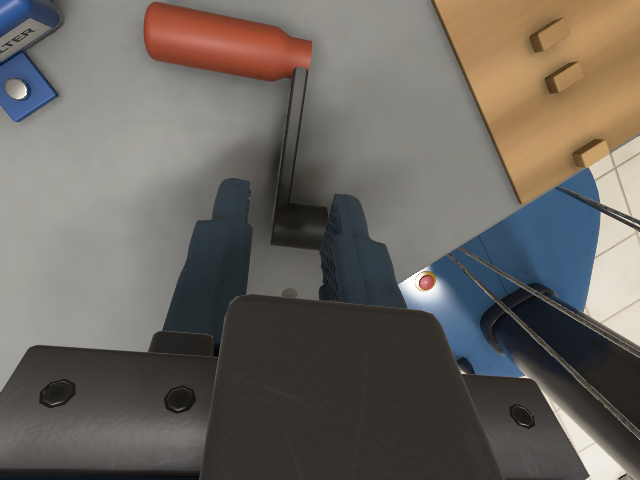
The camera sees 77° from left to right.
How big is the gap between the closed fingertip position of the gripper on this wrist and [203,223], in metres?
0.045

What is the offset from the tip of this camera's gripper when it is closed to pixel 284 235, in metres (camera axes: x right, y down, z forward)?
(-0.005, 0.007, 0.044)

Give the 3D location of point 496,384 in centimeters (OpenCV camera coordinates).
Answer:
(3.5, 2.9, 8.0)

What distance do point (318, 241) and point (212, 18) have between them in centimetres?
11.1

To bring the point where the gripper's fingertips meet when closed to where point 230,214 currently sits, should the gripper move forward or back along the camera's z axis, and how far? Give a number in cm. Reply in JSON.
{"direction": "back", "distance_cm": 3.2}

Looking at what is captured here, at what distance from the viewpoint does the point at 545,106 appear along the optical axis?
0.729 feet

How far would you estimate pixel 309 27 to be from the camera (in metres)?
0.198

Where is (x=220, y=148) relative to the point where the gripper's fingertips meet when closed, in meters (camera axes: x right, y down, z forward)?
(-0.039, -0.038, 0.051)

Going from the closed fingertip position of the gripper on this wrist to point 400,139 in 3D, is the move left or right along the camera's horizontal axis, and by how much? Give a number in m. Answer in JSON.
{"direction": "right", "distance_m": 0.057}

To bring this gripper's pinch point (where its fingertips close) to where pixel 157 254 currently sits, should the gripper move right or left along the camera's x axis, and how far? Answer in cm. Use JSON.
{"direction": "left", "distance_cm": 7.6}

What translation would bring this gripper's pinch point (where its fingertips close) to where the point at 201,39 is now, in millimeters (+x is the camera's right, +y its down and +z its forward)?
(-38, -77, 15)

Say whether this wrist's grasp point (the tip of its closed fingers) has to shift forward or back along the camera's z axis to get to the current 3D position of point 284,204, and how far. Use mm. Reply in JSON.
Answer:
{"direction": "forward", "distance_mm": 44}

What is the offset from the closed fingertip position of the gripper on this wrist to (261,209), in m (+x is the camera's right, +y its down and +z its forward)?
(-0.019, -0.008, 0.063)

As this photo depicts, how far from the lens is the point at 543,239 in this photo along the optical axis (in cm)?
87.9

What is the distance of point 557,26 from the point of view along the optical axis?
0.666ft

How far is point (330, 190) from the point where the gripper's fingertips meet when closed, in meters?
0.070

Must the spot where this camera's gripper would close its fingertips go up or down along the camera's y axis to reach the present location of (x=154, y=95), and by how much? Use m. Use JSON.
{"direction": "up", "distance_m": 0.062}

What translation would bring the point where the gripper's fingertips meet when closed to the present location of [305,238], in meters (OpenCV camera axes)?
(0.005, 0.008, 0.046)
